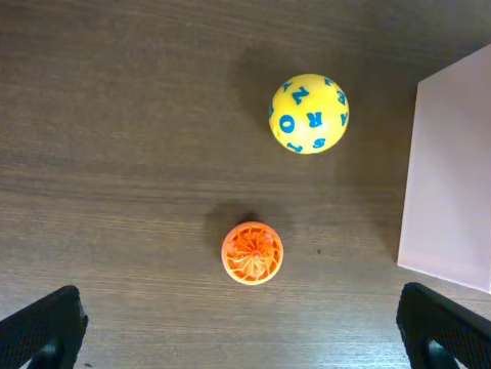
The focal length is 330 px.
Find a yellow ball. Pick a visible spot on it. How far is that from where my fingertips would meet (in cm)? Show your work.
Where the fingertips would meet: pixel (241, 303), depth ≈ 9.5 cm
Yellow ball: pixel (308, 119), depth ≈ 25.3 cm
Ahead = object depth - fingertip depth = 25.3 - 9.5 = 15.8 cm
Right of the fingertips ≈ 5.0 cm
Down from the fingertips ≈ -8.4 cm
Distance = √(ahead² + right² + down²) = √(15.8² + 5.0² + (-8.4)²) = 18.6 cm
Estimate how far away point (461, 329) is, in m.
0.07
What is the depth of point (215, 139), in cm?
30.4
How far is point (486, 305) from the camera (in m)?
0.33
